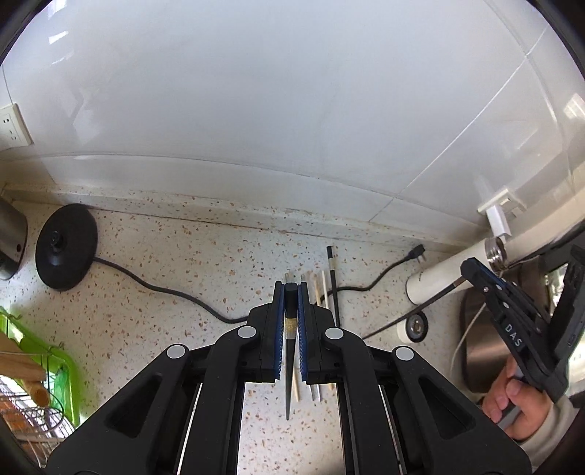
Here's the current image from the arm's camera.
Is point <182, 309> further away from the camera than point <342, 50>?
Yes.
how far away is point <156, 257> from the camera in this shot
The depth is 305 millimeters.
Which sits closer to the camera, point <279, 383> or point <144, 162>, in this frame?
point <144, 162>
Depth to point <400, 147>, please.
About 227 millimeters.
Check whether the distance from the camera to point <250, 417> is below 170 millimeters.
No.
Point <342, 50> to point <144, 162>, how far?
Estimated: 260 millimeters.
